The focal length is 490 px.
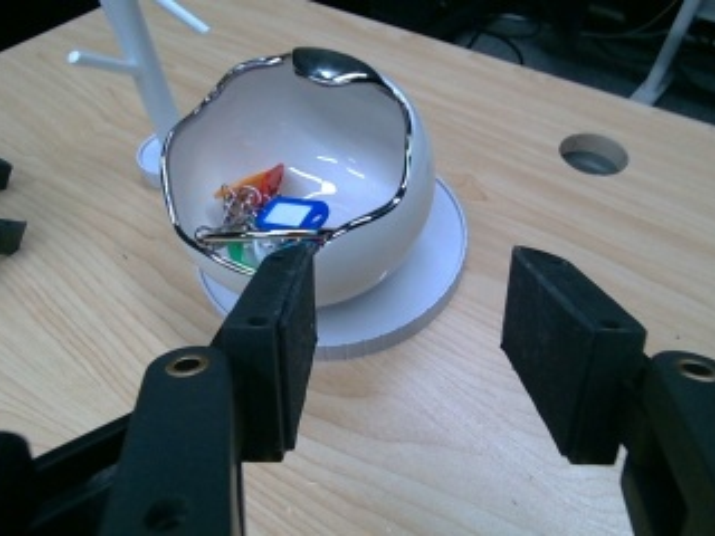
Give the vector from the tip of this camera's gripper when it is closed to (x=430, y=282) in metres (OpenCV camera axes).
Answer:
(0.029, 0.002, 0.162)

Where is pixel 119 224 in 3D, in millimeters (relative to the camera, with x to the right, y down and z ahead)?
(-163, -30, 336)

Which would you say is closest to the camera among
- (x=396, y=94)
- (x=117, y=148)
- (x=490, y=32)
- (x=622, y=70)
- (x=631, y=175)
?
(x=396, y=94)

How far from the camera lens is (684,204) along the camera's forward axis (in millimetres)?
320

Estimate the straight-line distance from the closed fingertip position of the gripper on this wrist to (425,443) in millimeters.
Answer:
145

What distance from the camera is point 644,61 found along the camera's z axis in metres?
1.609

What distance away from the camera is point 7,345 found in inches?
11.07

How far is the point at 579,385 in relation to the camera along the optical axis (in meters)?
0.076

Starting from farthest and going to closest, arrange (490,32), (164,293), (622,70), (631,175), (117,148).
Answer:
(490,32)
(622,70)
(117,148)
(631,175)
(164,293)

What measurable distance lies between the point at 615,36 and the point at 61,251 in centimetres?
191.2

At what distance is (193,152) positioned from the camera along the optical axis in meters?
0.260

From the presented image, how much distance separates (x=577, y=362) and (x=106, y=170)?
38.4cm

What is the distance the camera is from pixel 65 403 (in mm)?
257

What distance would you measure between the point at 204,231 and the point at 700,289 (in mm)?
278

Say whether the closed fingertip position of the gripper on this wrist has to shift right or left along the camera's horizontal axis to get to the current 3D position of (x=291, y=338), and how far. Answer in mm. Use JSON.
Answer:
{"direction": "left", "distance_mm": 23}

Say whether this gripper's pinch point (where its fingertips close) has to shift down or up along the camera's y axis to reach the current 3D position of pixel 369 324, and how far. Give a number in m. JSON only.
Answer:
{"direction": "down", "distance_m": 0.024}

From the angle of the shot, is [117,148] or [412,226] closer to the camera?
[412,226]

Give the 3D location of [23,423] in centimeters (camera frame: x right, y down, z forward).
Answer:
(-17.1, 7.9, 25.2)

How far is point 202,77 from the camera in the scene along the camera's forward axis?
0.450m

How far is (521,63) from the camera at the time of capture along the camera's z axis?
5.369 feet

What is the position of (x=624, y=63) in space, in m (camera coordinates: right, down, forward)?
(0.904, -0.693, 1.605)

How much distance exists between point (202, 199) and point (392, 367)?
13.5 centimetres

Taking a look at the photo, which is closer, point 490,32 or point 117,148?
point 117,148

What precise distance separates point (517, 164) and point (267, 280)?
0.994 ft

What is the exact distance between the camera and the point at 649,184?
0.334 m

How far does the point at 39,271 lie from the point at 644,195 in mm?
404

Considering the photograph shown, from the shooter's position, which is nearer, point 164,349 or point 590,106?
point 164,349
